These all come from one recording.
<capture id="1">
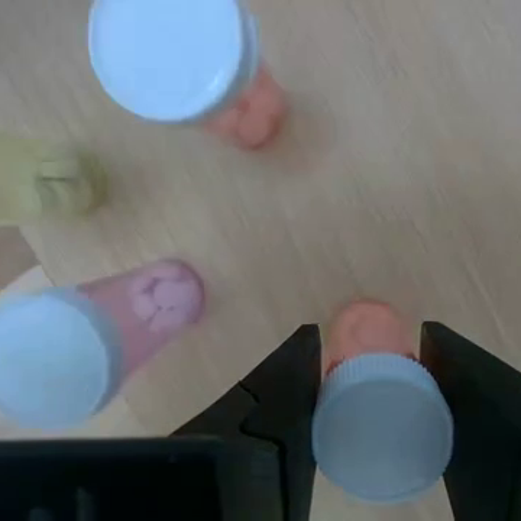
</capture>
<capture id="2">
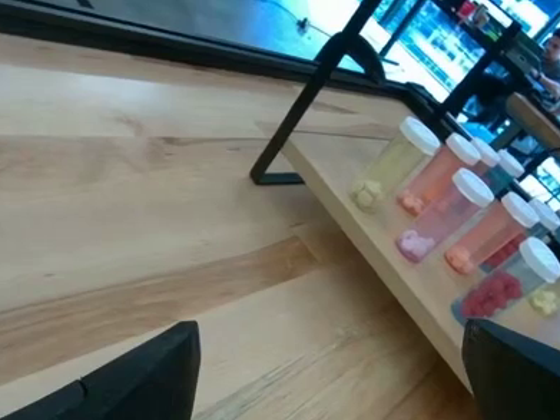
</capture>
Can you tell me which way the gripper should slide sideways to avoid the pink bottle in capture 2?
left
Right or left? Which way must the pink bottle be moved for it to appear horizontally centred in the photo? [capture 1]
right
